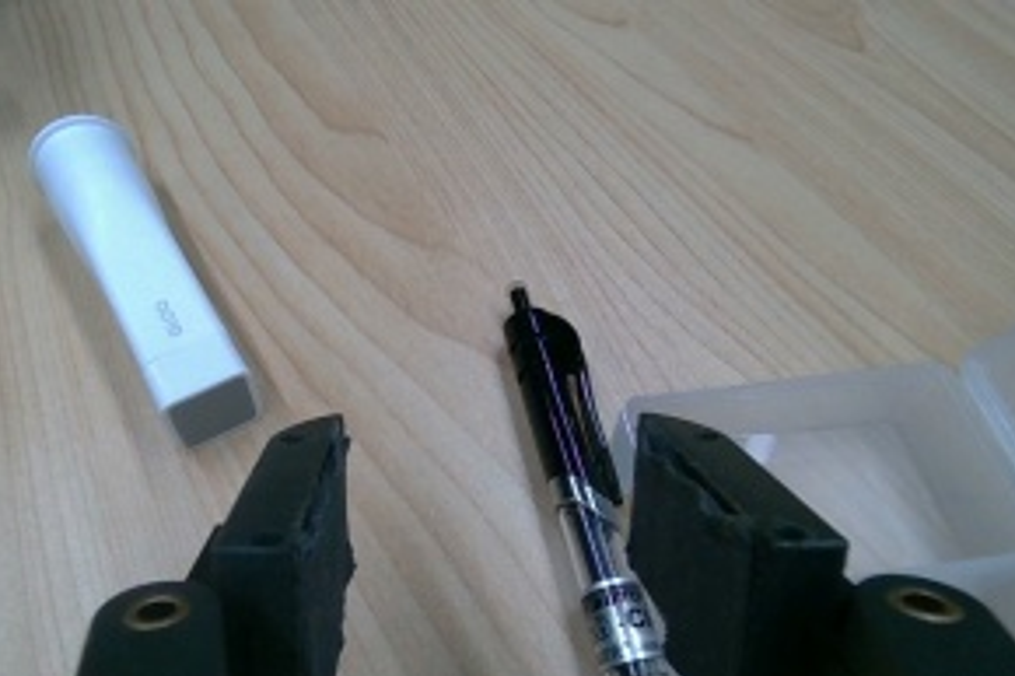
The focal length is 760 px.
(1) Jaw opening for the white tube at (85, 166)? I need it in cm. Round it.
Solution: 2 cm
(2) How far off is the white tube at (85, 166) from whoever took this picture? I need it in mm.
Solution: 179 mm
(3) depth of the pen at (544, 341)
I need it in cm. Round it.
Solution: 17 cm
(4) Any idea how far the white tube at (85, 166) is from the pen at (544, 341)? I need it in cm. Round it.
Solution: 12 cm
